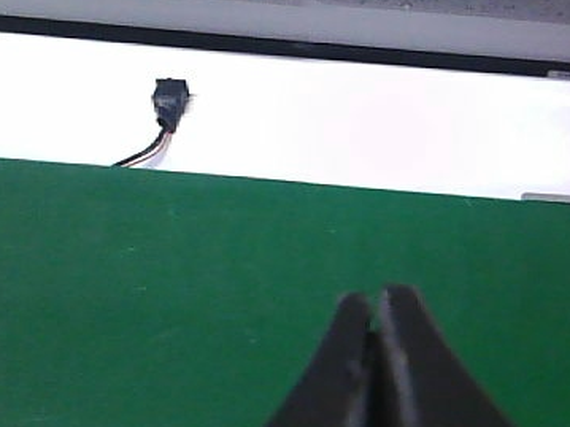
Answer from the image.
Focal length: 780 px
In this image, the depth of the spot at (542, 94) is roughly 0.518m.
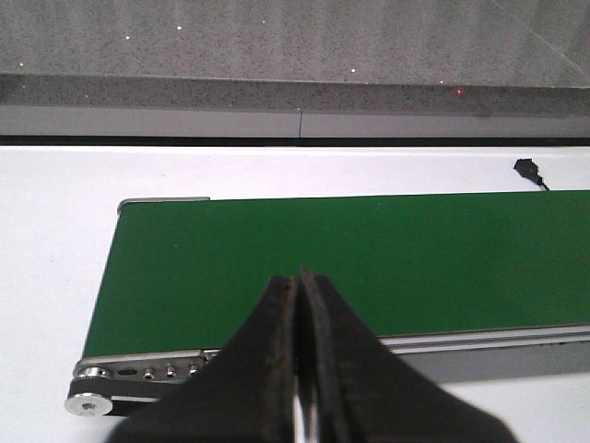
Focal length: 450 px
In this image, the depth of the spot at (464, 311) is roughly 0.340m.
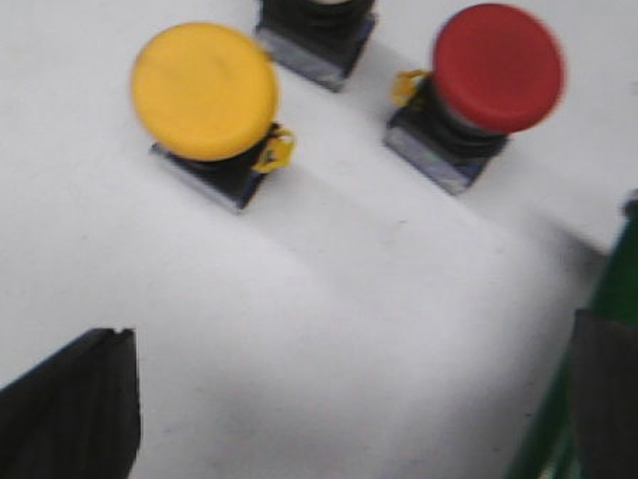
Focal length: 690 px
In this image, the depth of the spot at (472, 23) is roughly 0.194m.
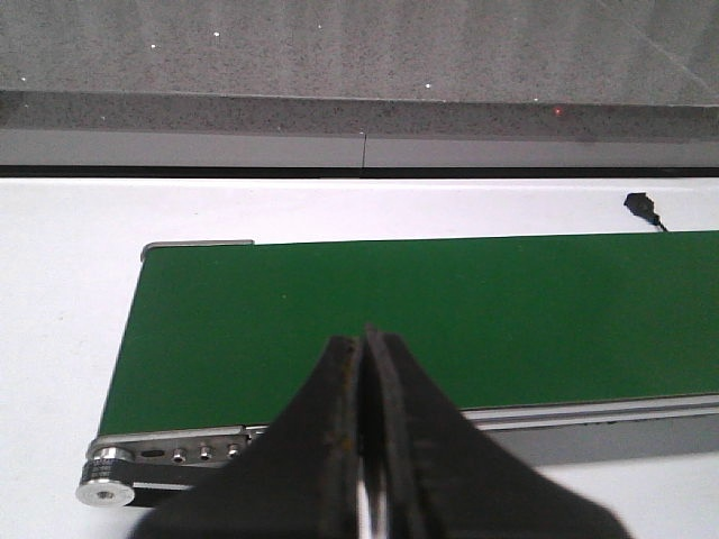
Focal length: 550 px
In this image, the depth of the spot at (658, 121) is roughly 0.590m.
